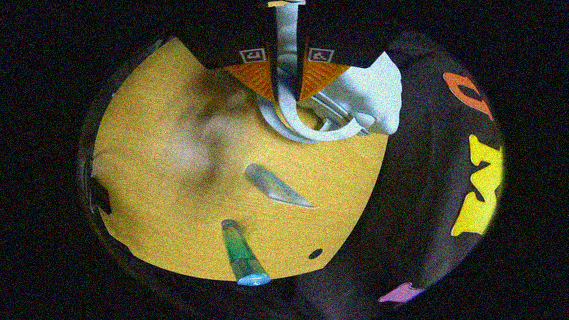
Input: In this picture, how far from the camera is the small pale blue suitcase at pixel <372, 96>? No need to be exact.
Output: About 5 in.
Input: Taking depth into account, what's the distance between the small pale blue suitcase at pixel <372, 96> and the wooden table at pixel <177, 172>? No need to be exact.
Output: About 10 in.
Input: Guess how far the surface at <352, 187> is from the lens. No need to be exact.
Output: About 13 in.
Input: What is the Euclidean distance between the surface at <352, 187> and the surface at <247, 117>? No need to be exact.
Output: About 12 in.
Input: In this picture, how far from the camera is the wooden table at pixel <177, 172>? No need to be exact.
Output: About 6 in.
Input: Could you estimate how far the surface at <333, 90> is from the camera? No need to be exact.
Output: About 5 in.
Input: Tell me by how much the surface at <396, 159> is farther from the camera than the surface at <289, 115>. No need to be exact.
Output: About 11 in.
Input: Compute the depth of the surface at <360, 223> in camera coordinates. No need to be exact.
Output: About 17 in.
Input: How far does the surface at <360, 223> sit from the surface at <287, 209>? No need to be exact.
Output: About 15 in.
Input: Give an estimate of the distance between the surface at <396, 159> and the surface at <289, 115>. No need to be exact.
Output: About 20 in.
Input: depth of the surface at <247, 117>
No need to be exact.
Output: About 8 in.
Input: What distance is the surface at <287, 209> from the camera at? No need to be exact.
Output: About 10 in.
